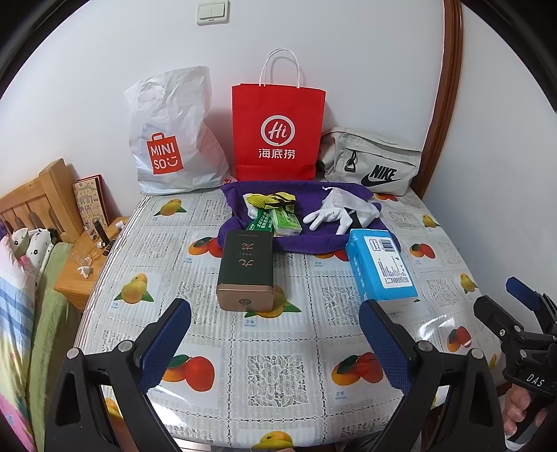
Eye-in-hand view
Who is nearer to the camera, the table seen at (275, 376) or the surface at (323, 183)?
=> The table seen at (275, 376), I think.
Measure how much further back the grey Nike bag seen at (372, 167) is relative to the blue tissue pack seen at (381, 268).
=> 22.5 cm.
does the white MINISO bag seen at (170, 139) exceed 20 cm in distance from the camera
Write 1 for yes and 0 for no.
=> 1
Along the viewing direction, how far away is the red paper bag seen at (276, 132)?
=> That's 49.1 cm.
Tell which is farther away: the dark green box seen at (245, 269) or the purple cloth seen at (303, 240).
=> Farther: the purple cloth
the depth at the surface at (237, 195)?
=> Around 49.0 cm.
